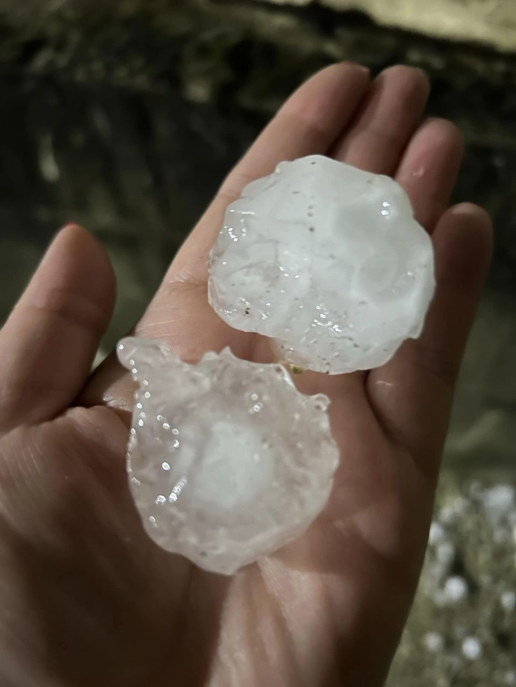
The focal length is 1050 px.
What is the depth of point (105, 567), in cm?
25.1
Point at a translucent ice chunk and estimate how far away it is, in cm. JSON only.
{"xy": [225, 454], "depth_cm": 24.7}
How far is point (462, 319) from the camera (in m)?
0.303
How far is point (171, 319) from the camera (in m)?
0.290
